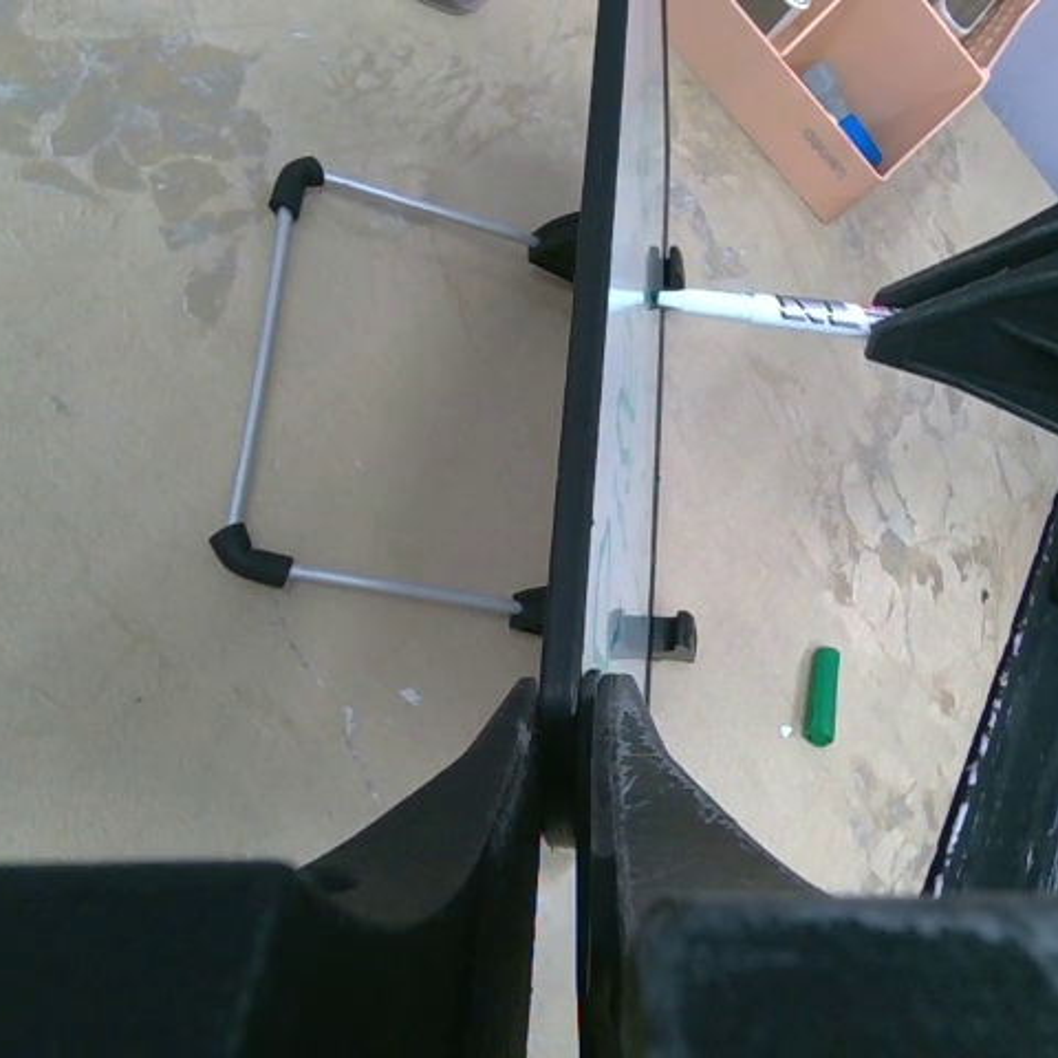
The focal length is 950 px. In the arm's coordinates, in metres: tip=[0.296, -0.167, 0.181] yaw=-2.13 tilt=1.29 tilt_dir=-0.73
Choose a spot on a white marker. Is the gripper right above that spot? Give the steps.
White marker: pixel (776, 309)
Spot straight below the gripper: (309, 815)
Gap right in the picture ≈ 0.091 m
Gap up in the picture ≈ 0.144 m
Picture right, in the arm's axes = (cos(yaw), sin(yaw)) = (cos(-2.13), sin(-2.13)) = (-0.531, -0.848)
Picture up, in the arm's axes = (-sin(yaw), cos(yaw)) = (0.848, -0.531)
Move = gap right × picture right + gap up × picture up = 0.091 × (-0.531, -0.848) + 0.144 × (0.848, -0.531) = (0.074, -0.154) m
New position = tip + move = (0.296, -0.167) + (0.074, -0.154) = (0.370, -0.321) m
Length of the move = √(0.074² + (-0.154)²) = 0.171 m
Lined up (within 0.02 m)? 0.171 ≥ 0.02, so no
